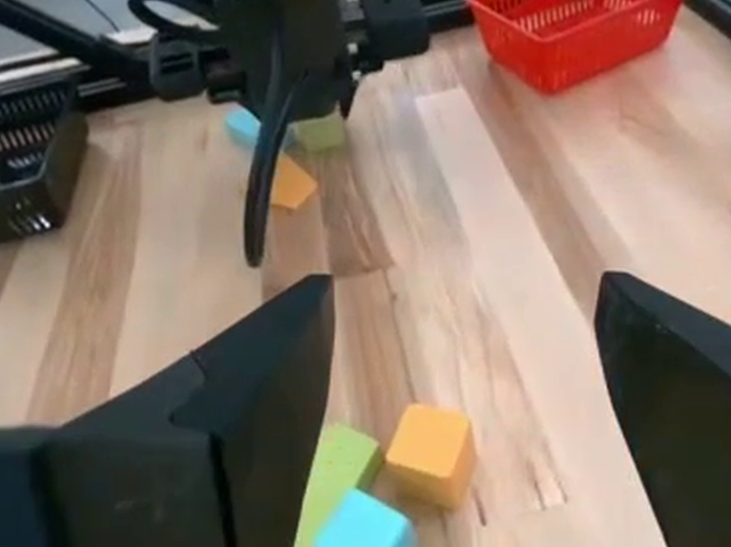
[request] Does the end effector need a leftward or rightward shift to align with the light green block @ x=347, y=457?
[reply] I'm going with left.
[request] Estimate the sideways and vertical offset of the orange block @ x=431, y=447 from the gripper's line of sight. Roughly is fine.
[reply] Go 0 centimeters left and 14 centimeters down.
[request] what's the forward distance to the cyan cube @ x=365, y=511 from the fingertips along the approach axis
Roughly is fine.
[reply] 10 centimeters.
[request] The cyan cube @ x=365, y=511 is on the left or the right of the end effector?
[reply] Left, that's it.
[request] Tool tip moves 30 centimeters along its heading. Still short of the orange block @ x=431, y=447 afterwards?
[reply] no
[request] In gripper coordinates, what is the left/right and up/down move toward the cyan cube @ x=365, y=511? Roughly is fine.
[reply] You'd move 3 centimeters left and 15 centimeters down.
